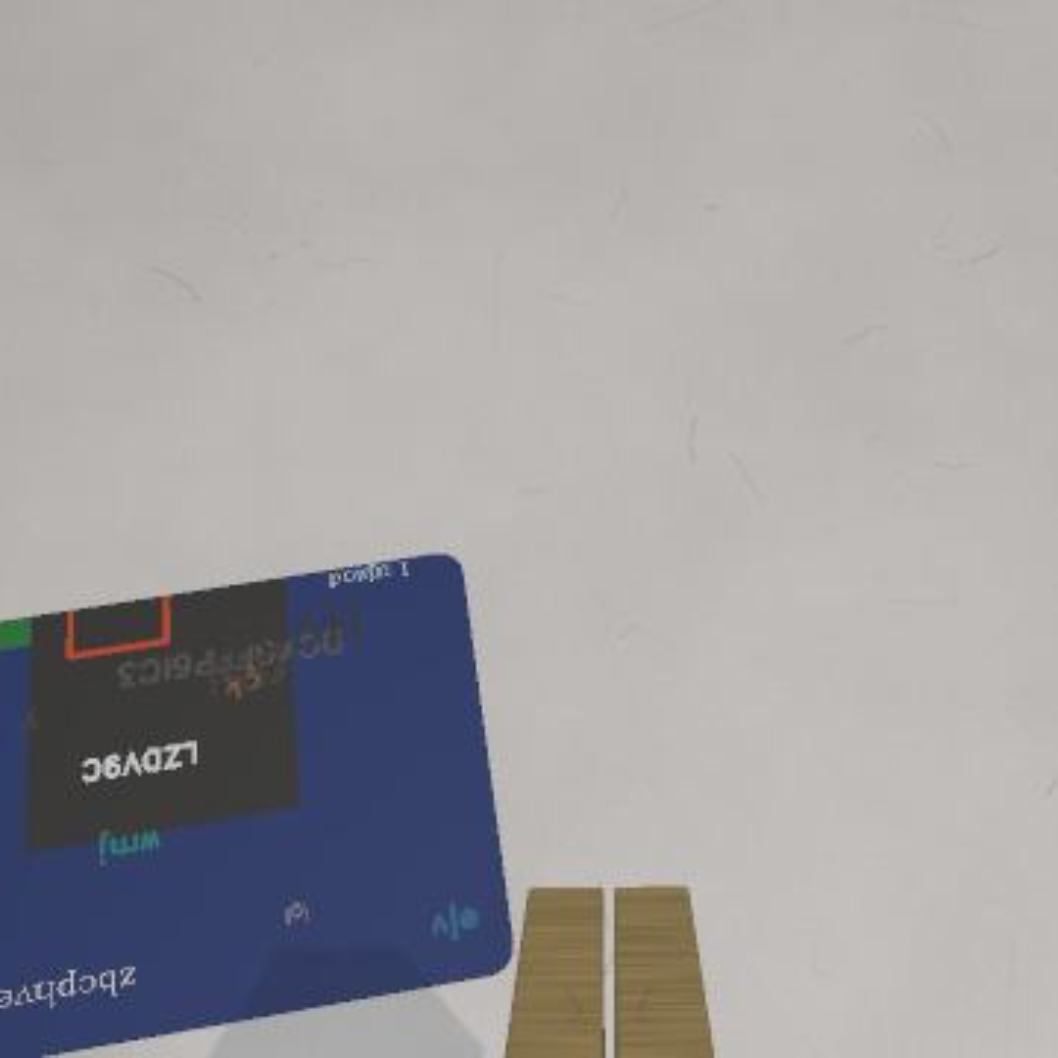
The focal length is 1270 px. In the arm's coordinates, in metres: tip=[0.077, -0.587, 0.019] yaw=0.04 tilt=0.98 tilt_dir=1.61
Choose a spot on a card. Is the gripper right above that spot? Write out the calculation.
Card: pixel (133, 821)
Going straight down, the gripper lands at: (608, 1005)
Error right in the picture ≈ -0.057 m
Error up in the picture ≈ 0.021 m
Picture right, in the arm's axes = (cos(yaw), sin(yaw)) = (cos(0.04), sin(0.04)) = (0.999, 0.040)
Picture up, in the arm's axes = (-sin(yaw), cos(yaw)) = (-0.040, 0.999)
Move = error right × picture right + error up × picture up = -0.057 × (0.999, 0.040) + 0.021 × (-0.040, 0.999) = (-0.058, 0.019) m
Target = tip + move = (0.077, -0.587) + (-0.058, 0.019) = (0.019, -0.568) m
Length of the move = √((-0.058)² + 0.019²) = 0.061 m
Lined up (within 0.02 m)? 0.061 ≥ 0.02, so no
